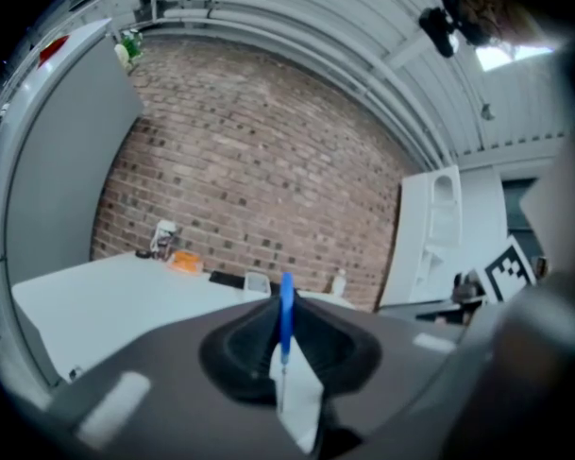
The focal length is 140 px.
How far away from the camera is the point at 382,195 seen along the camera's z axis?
110.4 cm

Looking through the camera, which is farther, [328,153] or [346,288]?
[346,288]

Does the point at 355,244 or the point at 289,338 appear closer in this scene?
the point at 289,338

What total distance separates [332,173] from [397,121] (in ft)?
3.78

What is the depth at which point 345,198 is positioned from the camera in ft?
3.09

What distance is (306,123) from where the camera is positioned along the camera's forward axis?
822 millimetres

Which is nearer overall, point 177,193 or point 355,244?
point 177,193

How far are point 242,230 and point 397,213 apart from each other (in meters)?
1.42

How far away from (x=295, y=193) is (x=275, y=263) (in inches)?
16.37

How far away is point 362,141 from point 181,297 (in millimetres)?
1516

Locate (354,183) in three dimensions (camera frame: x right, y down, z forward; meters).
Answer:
(0.498, -0.342, 0.974)

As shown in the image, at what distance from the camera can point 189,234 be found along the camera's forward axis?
0.61 meters

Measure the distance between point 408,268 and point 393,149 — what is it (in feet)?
3.96

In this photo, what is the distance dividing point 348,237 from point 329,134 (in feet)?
2.48

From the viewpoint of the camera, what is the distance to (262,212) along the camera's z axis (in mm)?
744

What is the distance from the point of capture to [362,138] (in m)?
1.01

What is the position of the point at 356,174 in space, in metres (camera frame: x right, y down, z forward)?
(0.524, -0.421, 0.981)

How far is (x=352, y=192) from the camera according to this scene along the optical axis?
96.7 centimetres

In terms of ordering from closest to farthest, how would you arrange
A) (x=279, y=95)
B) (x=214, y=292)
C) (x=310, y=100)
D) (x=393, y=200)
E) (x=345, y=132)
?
1. (x=214, y=292)
2. (x=279, y=95)
3. (x=310, y=100)
4. (x=345, y=132)
5. (x=393, y=200)

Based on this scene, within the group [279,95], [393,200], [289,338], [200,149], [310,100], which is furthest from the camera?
[393,200]

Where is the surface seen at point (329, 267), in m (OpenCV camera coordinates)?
(0.274, 0.250, 0.908)

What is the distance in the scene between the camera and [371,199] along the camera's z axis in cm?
104.6

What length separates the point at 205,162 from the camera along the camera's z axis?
0.63m
